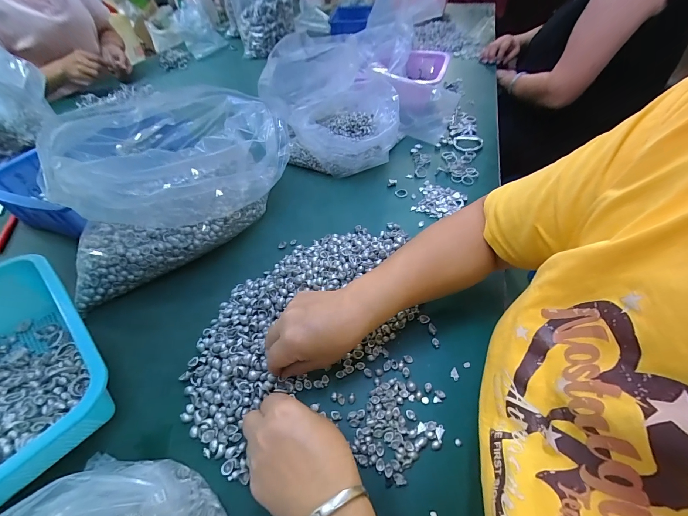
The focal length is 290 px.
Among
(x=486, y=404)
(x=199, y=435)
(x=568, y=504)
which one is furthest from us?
(x=199, y=435)

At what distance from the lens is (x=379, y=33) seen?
0.659 metres

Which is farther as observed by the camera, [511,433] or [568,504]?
[511,433]

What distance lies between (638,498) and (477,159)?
0.557m

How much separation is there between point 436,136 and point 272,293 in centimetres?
48.7

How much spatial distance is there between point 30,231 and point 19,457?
0.446 metres

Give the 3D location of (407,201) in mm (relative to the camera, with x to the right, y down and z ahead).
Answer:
(111, -99, 516)

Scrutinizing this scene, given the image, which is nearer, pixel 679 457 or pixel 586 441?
pixel 679 457

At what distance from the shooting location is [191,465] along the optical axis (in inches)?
10.79

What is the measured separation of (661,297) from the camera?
146 millimetres

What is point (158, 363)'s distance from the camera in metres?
0.349

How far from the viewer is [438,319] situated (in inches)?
14.30

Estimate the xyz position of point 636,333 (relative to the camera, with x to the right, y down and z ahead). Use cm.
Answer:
(15.4, 4.0, 15.5)

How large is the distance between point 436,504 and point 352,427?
0.092 metres

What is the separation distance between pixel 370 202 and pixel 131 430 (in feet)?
1.458

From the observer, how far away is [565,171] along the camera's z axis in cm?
24.0

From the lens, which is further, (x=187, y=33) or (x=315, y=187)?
(x=187, y=33)

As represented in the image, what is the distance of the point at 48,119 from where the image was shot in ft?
2.375

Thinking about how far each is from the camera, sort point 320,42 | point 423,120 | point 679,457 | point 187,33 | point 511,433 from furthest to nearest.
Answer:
1. point 187,33
2. point 423,120
3. point 320,42
4. point 511,433
5. point 679,457

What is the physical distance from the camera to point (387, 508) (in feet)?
0.820

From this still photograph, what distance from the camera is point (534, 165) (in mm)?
754

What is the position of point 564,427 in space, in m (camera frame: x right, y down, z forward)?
(0.130, 0.100, 0.174)

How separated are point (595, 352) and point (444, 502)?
7.30 inches
